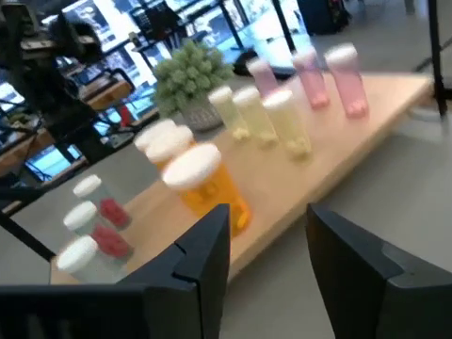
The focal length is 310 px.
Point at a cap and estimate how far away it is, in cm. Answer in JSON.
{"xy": [194, 166], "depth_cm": 21.3}
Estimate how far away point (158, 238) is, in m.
0.29
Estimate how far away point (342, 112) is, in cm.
30.4
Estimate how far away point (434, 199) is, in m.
0.24
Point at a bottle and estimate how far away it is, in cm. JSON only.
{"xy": [340, 56], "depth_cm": 26.3}
